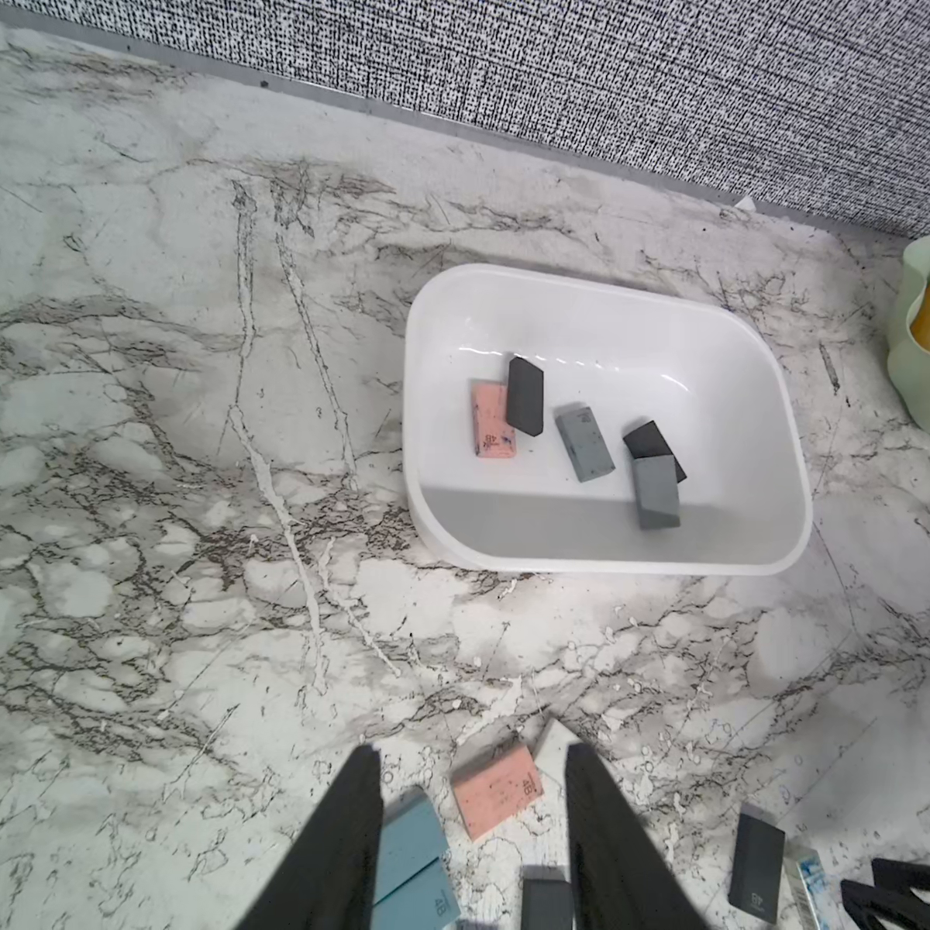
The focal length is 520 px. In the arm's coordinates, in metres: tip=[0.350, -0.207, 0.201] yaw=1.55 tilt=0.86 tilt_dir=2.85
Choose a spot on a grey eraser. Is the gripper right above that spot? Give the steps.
Grey eraser: pixel (580, 431)
Where the gripper would land: (357, 711)
Error right in the image ≈ 0.131 m
Error up in the image ≈ 0.155 m
Image right, in the arm's axes = (cos(yaw), sin(yaw)) = (cos(1.55), sin(1.55)) = (0.021, 1.000)
Image up, in the arm's axes = (-sin(yaw), cos(yaw)) = (-1.000, 0.021)
Move = error right · image right + error up · image up = 0.131 · (0.021, 1.000) + 0.155 · (-1.000, 0.021) = (-0.152, 0.134) m
Goal = tip + move = (0.350, -0.207) + (-0.152, 0.134) = (0.198, -0.073) m
Distance to move = √((-0.152)² + 0.134²) = 0.203 m
Lined up (within 0.02 m)? 0.203 ≥ 0.02, so no
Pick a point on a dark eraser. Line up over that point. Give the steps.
Dark eraser: pixel (528, 379)
Where the gripper would land: (357, 711)
Error right in the image ≈ 0.094 m
Error up in the image ≈ 0.182 m
Image right, in the arm's axes = (cos(yaw), sin(yaw)) = (cos(1.55), sin(1.55)) = (0.021, 1.000)
Image up, in the arm's axes = (-sin(yaw), cos(yaw)) = (-1.000, 0.021)
Move = error right · image right + error up · image up = 0.094 · (0.021, 1.000) + 0.182 · (-1.000, 0.021) = (-0.180, 0.098) m
Goal = tip + move = (0.350, -0.207) + (-0.180, 0.098) = (0.170, -0.109) m
Distance to move = √((-0.180)² + 0.098²) = 0.205 m
Lined up before moving (within 0.02 m)? 0.205 ≥ 0.02, so no
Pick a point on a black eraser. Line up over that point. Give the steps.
Black eraser: pixel (760, 838)
Where the gripper would land: (357, 711)
Error right in the image ≈ 0.226 m
Error up in the image ≈ -0.065 m
Image right, in the arm's axes = (cos(yaw), sin(yaw)) = (cos(1.55), sin(1.55)) = (0.021, 1.000)
Image up, in the arm's axes = (-sin(yaw), cos(yaw)) = (-1.000, 0.021)
Move = error right · image right + error up · image up = 0.226 · (0.021, 1.000) + (-0.065) · (-1.000, 0.021) = (0.070, 0.225) m
Goal = tip + move = (0.350, -0.207) + (0.070, 0.225) = (0.420, 0.018) m
Distance to move = √(0.070² + 0.225²) = 0.236 m
Lined up before moving (within 0.02 m)? 0.236 ≥ 0.02, so no
